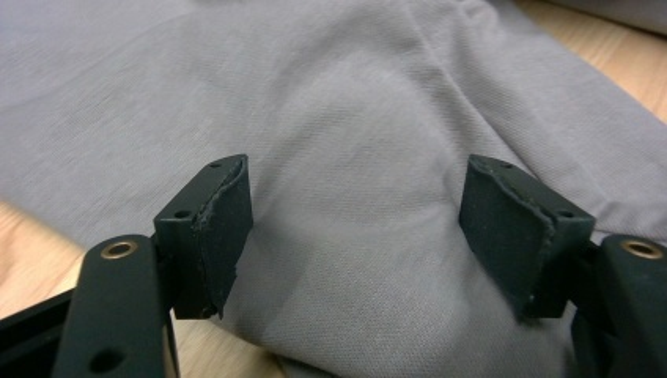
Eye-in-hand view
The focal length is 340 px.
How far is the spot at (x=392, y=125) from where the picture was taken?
About 11.7 centimeters

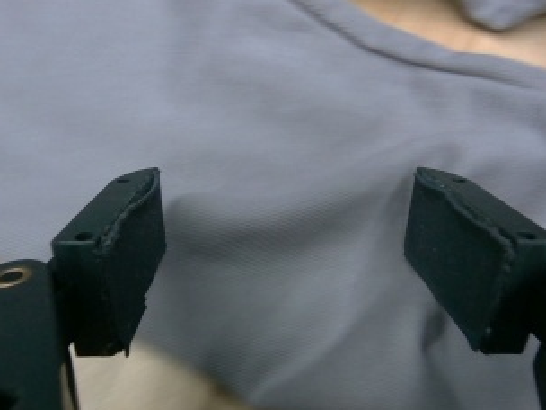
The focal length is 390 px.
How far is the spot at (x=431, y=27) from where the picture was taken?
About 17.8 centimeters

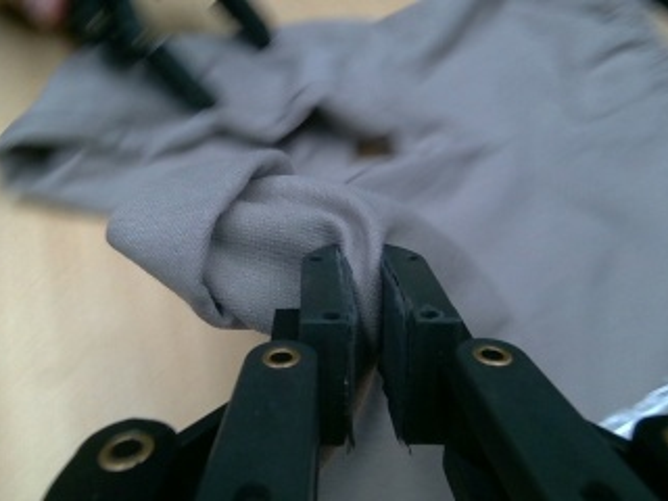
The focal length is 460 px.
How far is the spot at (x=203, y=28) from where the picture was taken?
About 31.9 centimeters

